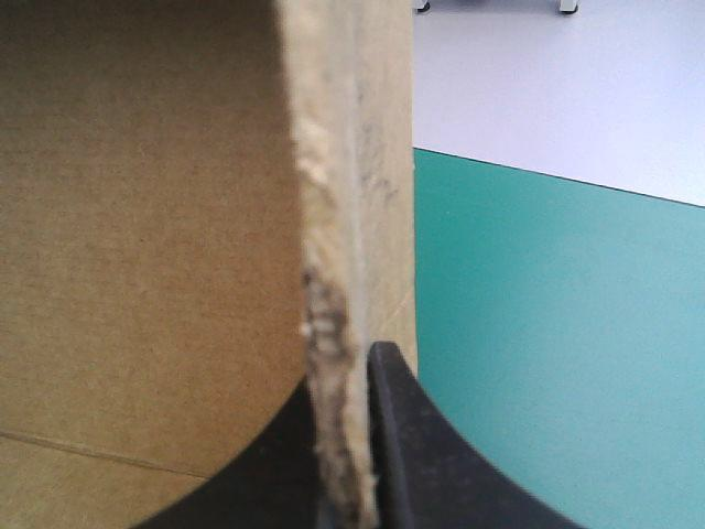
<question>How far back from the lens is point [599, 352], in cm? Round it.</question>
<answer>45 cm</answer>
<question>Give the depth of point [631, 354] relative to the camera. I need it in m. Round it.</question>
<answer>0.44 m</answer>
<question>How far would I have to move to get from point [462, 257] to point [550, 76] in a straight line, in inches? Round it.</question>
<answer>44 in</answer>
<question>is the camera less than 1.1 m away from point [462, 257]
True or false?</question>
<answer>true</answer>
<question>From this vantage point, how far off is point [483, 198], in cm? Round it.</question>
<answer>57 cm</answer>
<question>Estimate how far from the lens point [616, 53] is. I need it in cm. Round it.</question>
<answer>145 cm</answer>
